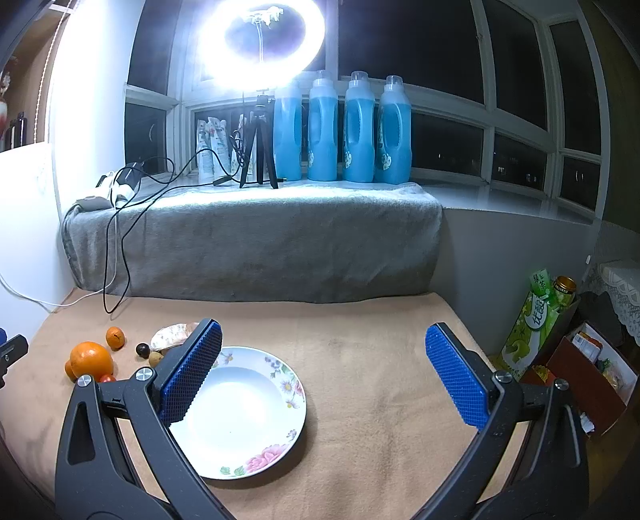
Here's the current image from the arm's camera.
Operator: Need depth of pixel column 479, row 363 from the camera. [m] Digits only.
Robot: 0.072
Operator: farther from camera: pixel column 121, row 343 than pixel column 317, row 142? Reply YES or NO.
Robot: NO
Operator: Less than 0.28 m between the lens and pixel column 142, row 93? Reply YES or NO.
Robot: NO
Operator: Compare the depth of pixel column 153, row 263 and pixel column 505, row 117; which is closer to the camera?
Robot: pixel column 153, row 263
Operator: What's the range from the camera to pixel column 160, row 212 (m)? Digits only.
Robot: 0.354
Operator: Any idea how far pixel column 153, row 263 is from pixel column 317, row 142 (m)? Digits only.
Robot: 0.463
